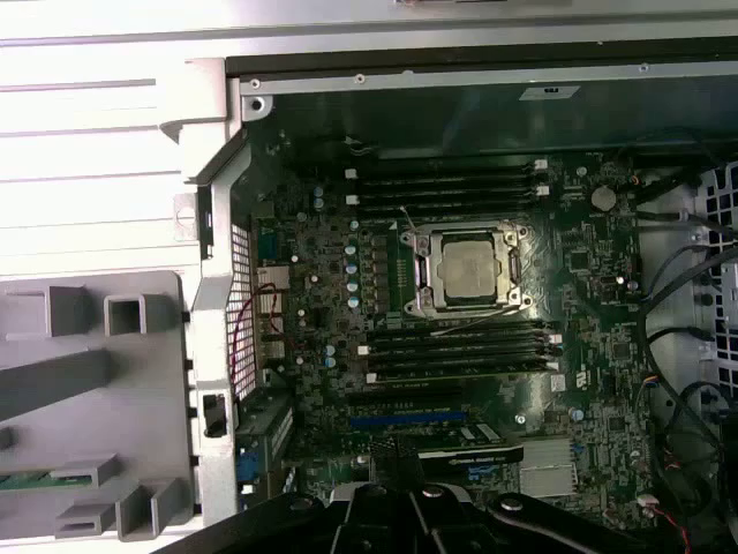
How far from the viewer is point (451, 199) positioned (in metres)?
0.25

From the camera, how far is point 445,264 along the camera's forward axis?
0.24 m

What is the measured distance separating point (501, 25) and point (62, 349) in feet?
1.03

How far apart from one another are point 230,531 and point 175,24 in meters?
0.28

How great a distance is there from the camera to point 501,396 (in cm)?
24.4

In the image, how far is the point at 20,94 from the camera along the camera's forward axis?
0.859 ft

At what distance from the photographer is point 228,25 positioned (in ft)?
0.86

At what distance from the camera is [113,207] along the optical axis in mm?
262

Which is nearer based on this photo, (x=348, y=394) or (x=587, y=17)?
(x=348, y=394)

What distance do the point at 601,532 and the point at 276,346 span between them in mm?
179

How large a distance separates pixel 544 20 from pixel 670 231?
0.462ft

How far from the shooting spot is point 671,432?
0.804 feet

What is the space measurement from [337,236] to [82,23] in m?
0.20

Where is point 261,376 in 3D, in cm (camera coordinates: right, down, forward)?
(-5.6, 5.0, 24.2)

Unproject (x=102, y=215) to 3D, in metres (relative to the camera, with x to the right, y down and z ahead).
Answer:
(-0.153, -0.038, 0.262)

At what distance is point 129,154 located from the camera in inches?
10.35

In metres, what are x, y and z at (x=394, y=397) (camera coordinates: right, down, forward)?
(0.015, 0.061, 0.243)

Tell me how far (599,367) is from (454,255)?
0.323ft

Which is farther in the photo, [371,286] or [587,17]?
[587,17]

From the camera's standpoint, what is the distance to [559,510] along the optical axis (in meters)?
0.10
